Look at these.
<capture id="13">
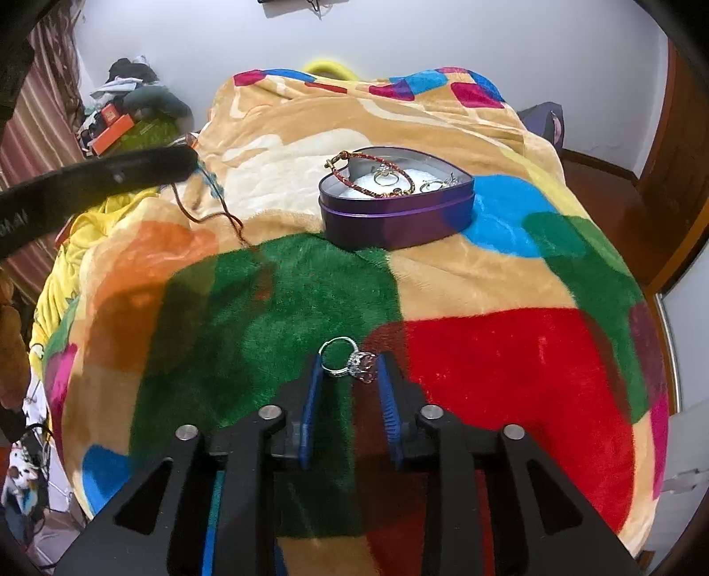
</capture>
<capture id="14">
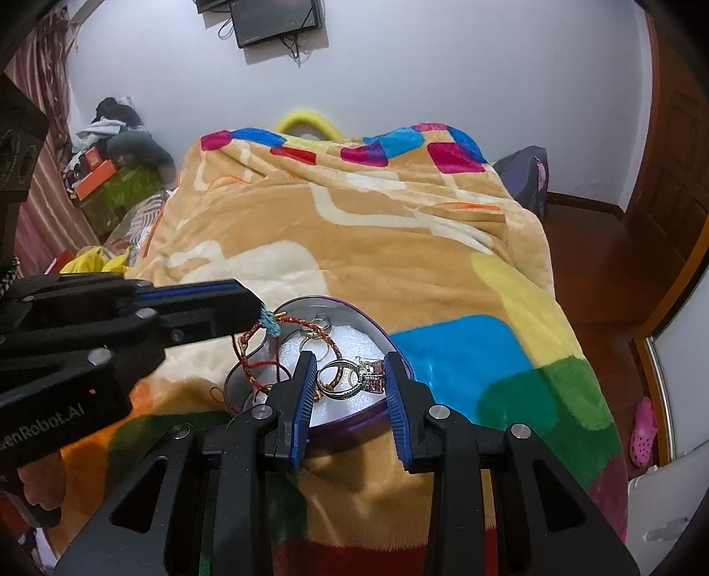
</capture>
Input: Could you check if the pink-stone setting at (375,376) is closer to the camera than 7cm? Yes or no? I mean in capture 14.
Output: no
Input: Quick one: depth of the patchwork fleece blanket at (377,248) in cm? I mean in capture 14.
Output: 25.3cm
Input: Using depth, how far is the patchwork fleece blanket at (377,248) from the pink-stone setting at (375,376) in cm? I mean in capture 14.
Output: 14.1cm
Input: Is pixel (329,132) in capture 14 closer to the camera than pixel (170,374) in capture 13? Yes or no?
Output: no
